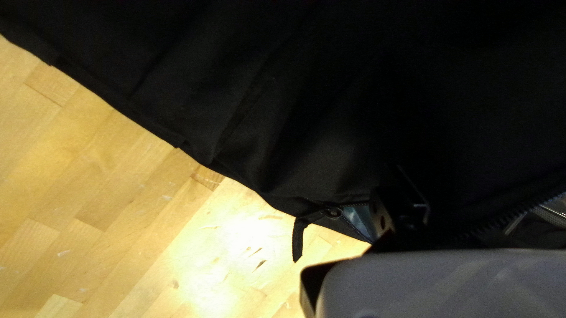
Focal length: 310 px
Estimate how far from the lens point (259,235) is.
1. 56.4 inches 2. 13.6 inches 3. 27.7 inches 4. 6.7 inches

2. 13.6 inches

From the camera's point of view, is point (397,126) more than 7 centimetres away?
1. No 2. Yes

2. Yes

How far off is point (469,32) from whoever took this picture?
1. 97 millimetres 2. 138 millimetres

2. 138 millimetres

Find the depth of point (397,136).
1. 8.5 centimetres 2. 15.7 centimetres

2. 15.7 centimetres

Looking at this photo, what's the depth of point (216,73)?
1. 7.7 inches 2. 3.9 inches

1. 7.7 inches

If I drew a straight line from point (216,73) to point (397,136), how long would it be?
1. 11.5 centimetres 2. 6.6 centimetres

1. 11.5 centimetres

